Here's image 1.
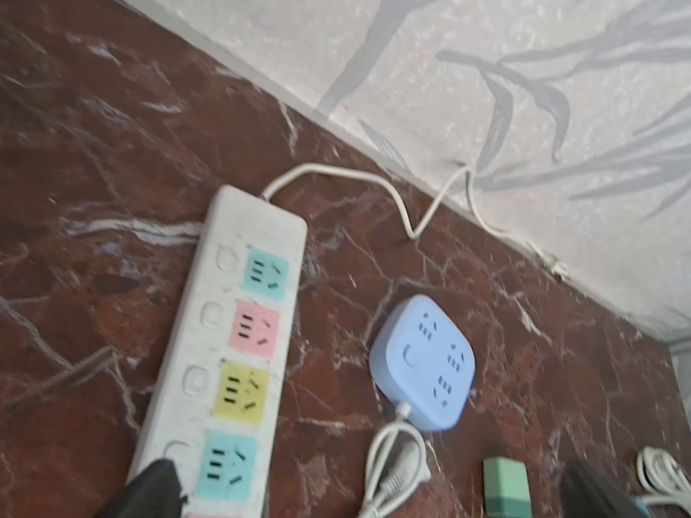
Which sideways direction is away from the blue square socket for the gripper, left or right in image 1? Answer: right
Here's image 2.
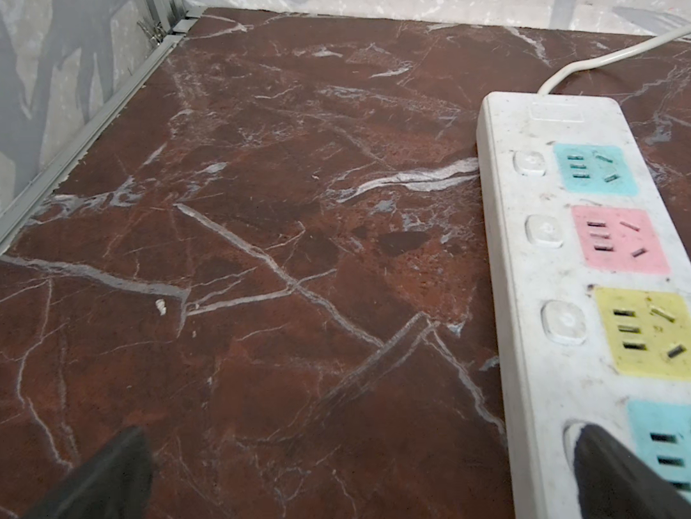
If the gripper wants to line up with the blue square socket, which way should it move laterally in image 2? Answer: right
